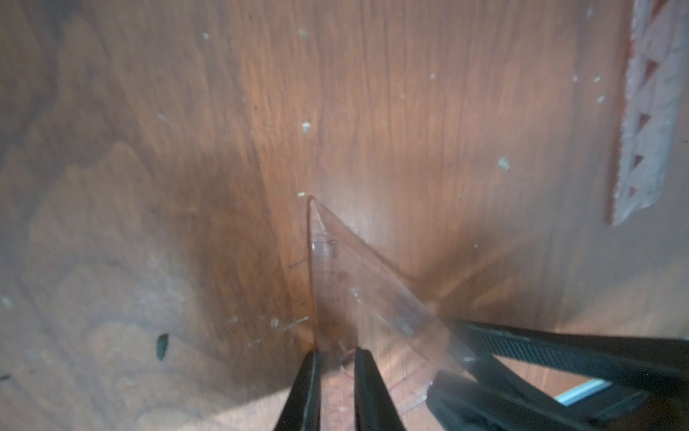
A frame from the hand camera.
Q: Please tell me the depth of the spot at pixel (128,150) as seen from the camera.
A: Around 6.2 centimetres.
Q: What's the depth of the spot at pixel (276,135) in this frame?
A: Estimated at 6.9 centimetres.
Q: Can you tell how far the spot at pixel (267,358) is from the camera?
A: Close to 9.3 centimetres.
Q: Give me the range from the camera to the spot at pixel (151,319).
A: Roughly 7.7 centimetres from the viewpoint.
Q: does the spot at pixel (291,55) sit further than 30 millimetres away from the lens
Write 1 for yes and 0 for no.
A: 1
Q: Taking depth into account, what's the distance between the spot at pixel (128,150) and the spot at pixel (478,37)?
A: Just about 10.5 centimetres.
